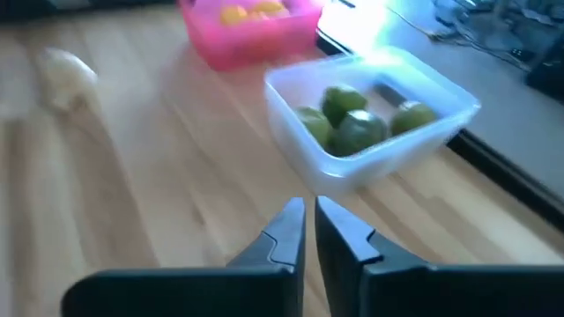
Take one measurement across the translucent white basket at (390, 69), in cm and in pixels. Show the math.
True size: about 19.9 cm
Edges: (276, 139), (468, 93)
Size in pixels = sqrt((468 - 276)^2 + (139 - 93)^2) = 197 px
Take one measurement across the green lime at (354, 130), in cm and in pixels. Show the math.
True size: about 5.2 cm
Edges: (332, 141), (381, 119)
Size in pixels = sqrt((381 - 332)^2 + (141 - 119)^2) = 54 px
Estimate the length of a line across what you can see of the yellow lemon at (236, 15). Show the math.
True size: about 3.7 cm
Edges: (220, 15), (247, 15)
Size in pixels = 247 - 220 = 27 px
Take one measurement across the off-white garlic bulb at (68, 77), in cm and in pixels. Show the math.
True size: about 5.8 cm
Edges: (62, 50), (75, 105)
Size in pixels = sqrt((75 - 62)^2 + (105 - 50)^2) = 57 px
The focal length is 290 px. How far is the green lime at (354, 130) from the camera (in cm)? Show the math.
Distance from the camera = focal length * true size / size in pixels = 290 * 5.2 / 54 = 27.9 cm
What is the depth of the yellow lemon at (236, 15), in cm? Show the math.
Distance from the camera = focal length * true size / size in pixels = 290 * 3.7 / 27 = 39.7 cm
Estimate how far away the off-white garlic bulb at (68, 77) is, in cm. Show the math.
Distance from the camera = focal length * true size / size in pixels = 290 * 5.8 / 57 = 29.5 cm
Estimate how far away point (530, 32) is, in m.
2.50
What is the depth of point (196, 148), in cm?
29.1
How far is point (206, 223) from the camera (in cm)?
23.9
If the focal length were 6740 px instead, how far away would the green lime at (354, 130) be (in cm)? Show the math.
Distance from the camera = focal length * true size / size in pixels = 6740 * 5.2 / 54 = 649.0 cm
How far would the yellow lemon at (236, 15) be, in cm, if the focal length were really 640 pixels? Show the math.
Distance from the camera = focal length * true size / size in pixels = 640 * 3.7 / 27 = 87.7 cm
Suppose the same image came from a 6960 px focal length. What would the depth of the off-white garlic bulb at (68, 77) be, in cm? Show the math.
Distance from the camera = focal length * true size / size in pixels = 6960 * 5.8 / 57 = 708.2 cm
